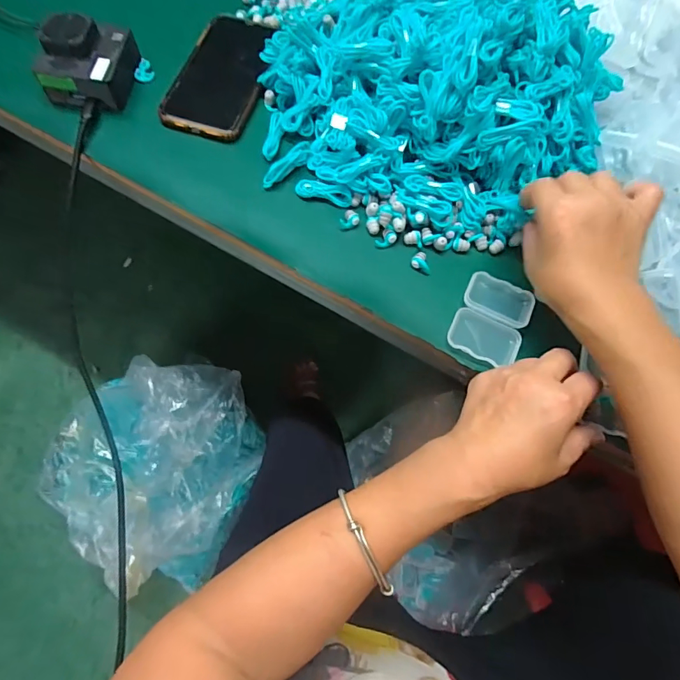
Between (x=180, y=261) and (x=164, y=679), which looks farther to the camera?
(x=180, y=261)

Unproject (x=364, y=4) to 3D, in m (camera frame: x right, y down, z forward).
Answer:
(0.022, -0.303, 0.399)

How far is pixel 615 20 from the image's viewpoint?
41.2 cm

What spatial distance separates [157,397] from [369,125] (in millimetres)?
504

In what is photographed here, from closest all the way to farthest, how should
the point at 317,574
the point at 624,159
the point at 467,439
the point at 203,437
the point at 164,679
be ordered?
the point at 164,679 → the point at 317,574 → the point at 467,439 → the point at 624,159 → the point at 203,437

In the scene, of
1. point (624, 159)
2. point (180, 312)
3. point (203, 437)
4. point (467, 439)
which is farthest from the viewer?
point (180, 312)

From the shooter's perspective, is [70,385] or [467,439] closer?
[467,439]

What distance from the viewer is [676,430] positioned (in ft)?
0.818

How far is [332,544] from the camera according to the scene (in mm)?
272

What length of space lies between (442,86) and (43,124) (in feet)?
1.188

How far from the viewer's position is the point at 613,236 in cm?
29.2

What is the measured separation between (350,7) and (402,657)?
57.6cm

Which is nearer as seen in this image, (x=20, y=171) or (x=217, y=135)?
(x=217, y=135)

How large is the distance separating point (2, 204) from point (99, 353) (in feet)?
1.901

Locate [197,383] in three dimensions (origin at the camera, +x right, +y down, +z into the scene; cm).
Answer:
(-22.4, 6.8, 69.6)

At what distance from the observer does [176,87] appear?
429 millimetres

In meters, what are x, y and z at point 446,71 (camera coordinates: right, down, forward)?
(0.083, -0.209, 0.345)

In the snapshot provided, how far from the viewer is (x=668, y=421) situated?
25.3cm

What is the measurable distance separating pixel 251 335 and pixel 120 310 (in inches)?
12.74

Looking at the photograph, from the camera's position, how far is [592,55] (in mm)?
384

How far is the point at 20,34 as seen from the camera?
0.463 meters

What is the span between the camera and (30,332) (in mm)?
1061

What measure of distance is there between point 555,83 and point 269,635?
0.447 metres
